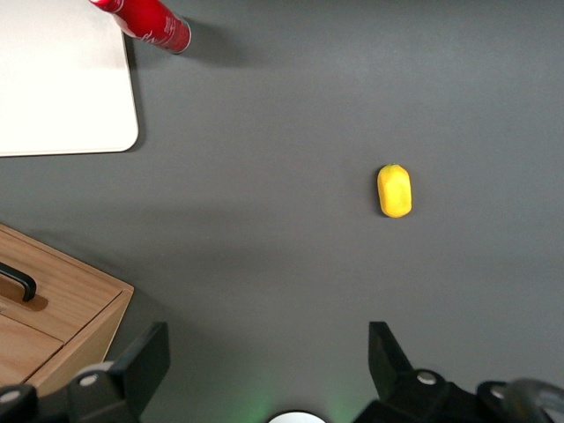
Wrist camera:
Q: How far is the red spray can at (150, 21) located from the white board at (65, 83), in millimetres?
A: 225 millimeters
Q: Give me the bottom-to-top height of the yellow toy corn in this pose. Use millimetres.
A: 48 millimeters
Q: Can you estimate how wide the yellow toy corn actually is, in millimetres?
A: 44 millimeters
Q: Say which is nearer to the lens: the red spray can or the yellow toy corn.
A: The red spray can
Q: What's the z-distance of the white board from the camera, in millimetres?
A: 506 millimeters
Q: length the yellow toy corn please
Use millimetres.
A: 78 millimeters
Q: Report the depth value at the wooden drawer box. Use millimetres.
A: 479 millimeters
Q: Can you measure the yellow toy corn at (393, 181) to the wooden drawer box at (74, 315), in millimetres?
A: 494 millimeters
